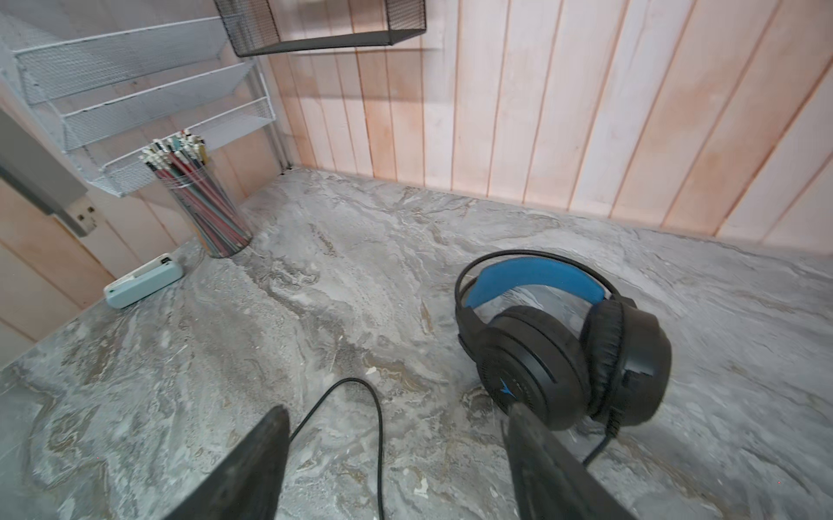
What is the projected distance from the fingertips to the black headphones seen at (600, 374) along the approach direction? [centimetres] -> 9.9 centimetres forward.
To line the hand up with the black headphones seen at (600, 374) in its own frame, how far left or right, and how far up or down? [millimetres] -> The gripper should go 161 millimetres right and 92 millimetres down.
